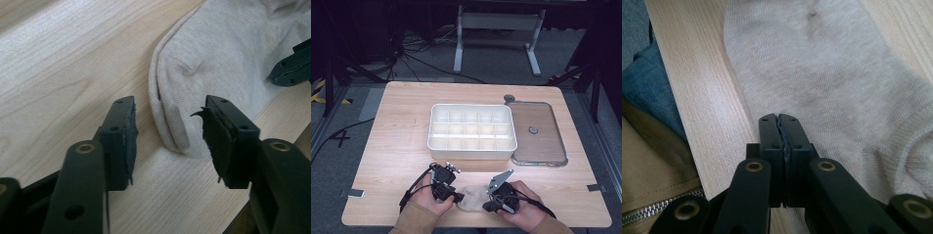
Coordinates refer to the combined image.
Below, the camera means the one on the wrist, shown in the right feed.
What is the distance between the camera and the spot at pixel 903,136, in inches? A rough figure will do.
~4 inches.

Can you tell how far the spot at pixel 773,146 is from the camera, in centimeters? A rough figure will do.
~7 centimeters.

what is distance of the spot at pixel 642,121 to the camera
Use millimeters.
~203 millimeters.

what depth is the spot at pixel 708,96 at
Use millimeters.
~126 millimeters.

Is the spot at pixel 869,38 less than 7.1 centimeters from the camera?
Nope.

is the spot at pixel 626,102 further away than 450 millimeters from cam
Nope.

